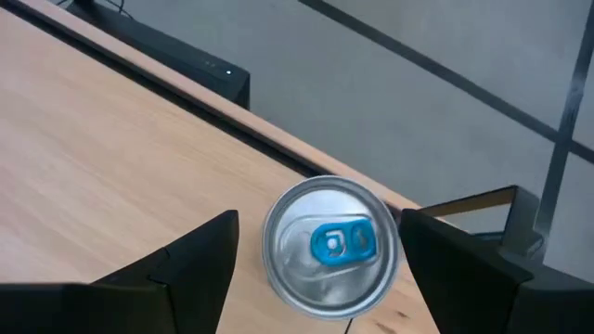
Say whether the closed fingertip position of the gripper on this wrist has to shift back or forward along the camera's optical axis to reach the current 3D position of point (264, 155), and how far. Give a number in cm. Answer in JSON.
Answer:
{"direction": "forward", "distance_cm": 15.9}

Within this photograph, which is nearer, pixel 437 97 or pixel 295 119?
pixel 295 119

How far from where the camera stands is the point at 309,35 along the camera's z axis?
1.38m

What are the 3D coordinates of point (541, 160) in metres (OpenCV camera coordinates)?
(1.135, -0.036, 1.375)

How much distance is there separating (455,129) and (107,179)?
1410 mm

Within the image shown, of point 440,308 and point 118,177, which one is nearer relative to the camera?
point 440,308

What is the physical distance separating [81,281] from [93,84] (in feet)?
0.54

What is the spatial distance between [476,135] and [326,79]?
0.72 m

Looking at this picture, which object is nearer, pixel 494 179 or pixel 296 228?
pixel 296 228

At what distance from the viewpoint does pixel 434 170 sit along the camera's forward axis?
1.26 m

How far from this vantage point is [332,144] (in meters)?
1.22

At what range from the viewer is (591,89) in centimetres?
158.2

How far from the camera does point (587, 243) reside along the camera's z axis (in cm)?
130.1

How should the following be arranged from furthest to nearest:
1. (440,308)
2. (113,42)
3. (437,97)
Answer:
1. (437,97)
2. (113,42)
3. (440,308)

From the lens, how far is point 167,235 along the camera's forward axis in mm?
237

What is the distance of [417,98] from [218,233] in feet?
4.71

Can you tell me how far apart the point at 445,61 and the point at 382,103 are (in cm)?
46.0

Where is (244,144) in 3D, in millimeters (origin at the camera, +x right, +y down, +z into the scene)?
(-45, -21, 268)

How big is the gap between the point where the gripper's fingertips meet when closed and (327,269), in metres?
0.03

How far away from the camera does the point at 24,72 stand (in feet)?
0.84

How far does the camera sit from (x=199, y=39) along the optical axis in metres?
1.29

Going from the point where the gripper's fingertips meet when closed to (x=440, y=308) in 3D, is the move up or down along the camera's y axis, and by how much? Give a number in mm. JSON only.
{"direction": "down", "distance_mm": 20}

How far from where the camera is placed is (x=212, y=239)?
8.1 centimetres

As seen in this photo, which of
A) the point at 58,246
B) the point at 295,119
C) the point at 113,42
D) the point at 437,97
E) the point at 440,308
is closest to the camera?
the point at 440,308

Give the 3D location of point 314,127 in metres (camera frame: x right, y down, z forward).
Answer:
(0.078, -0.164, 1.230)

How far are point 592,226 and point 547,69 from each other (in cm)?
83.0

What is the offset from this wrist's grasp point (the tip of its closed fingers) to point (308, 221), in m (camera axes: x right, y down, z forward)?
(-0.005, 0.005, 0.023)
